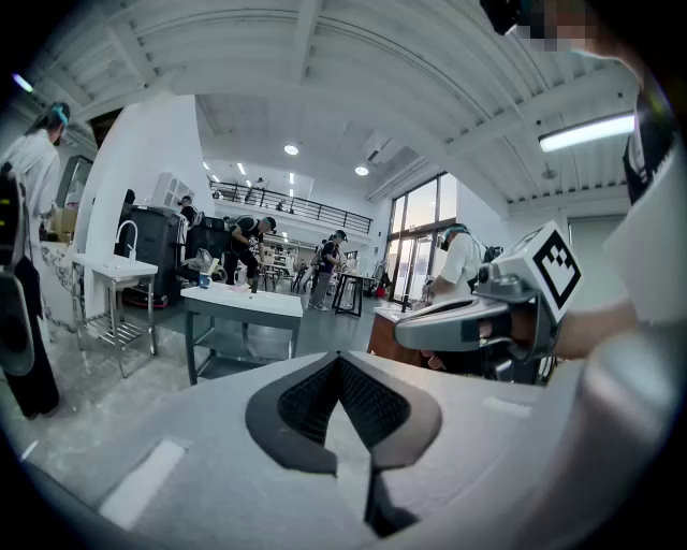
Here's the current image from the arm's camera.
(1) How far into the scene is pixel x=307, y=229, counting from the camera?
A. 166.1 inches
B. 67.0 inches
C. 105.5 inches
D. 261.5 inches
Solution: D
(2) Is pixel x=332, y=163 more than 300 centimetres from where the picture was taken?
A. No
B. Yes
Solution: B
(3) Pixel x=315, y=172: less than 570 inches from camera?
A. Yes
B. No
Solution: A
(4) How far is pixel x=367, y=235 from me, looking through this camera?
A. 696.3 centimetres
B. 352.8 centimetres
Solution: A
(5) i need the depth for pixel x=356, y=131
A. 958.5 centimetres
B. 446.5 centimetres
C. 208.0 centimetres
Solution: B
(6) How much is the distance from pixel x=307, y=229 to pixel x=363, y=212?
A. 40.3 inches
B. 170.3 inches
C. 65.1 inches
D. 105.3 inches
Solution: D
